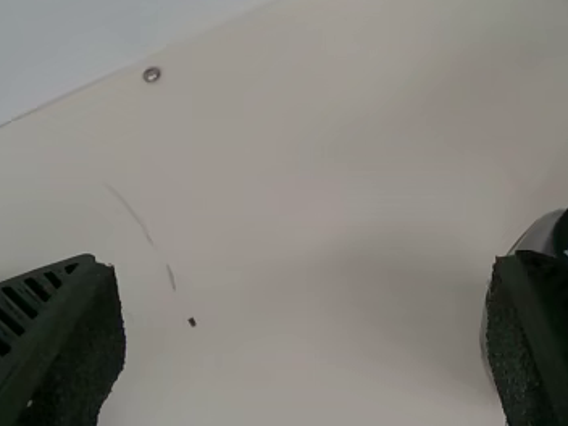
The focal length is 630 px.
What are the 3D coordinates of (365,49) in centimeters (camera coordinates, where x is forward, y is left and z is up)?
(47.1, -6.2, 12.3)

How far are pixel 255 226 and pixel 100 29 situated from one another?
0.189 meters

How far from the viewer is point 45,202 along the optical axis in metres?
0.470

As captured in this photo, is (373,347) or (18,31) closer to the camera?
(373,347)

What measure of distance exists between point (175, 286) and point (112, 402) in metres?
0.080

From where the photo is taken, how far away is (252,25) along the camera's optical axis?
1.651 feet

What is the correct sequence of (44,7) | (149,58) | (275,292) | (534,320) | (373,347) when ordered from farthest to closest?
(149,58) > (44,7) > (275,292) > (373,347) > (534,320)

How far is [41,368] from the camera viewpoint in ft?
0.301

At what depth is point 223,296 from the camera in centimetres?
41.0

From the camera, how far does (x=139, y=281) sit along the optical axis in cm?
42.7

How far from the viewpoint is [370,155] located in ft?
1.416

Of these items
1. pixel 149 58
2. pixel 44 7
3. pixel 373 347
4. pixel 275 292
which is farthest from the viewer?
pixel 149 58

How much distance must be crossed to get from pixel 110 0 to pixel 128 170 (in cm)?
12.0

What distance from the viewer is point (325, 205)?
0.422m

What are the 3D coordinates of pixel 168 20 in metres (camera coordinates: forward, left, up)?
(0.489, 0.087, 0.147)

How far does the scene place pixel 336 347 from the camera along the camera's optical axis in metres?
0.379

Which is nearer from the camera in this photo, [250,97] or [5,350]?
[5,350]

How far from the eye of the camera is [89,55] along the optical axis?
488mm

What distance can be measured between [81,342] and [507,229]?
33.2 cm

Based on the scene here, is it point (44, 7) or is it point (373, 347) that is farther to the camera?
point (44, 7)

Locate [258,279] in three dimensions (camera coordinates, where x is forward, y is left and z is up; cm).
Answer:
(41.0, 1.5, -4.3)

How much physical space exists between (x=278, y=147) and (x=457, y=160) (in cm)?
12.5

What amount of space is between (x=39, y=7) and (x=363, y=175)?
9.70 inches
